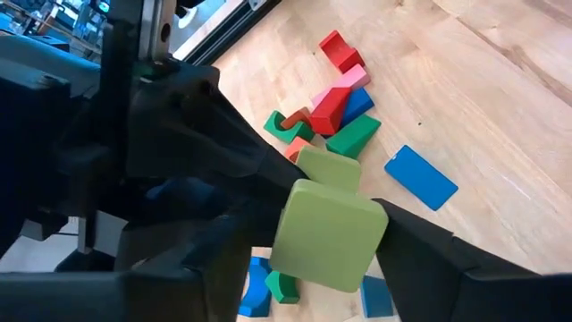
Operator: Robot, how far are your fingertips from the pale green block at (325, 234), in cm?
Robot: around 2.3 cm
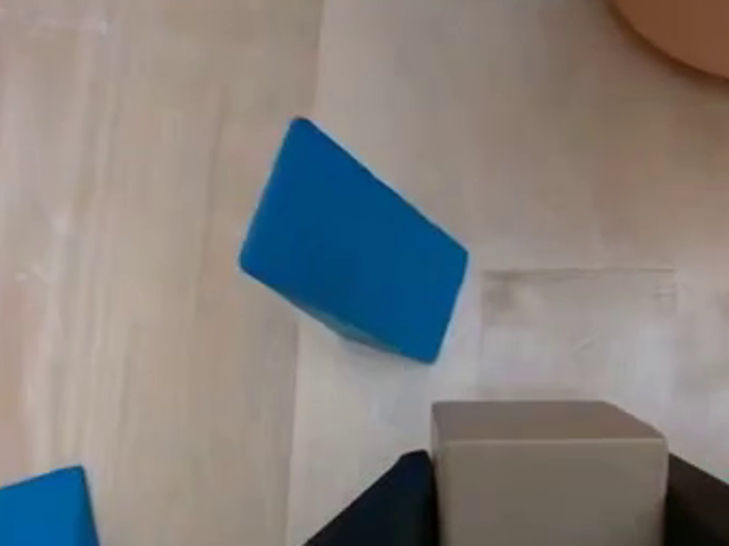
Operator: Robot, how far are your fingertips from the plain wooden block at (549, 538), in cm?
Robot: around 2.3 cm
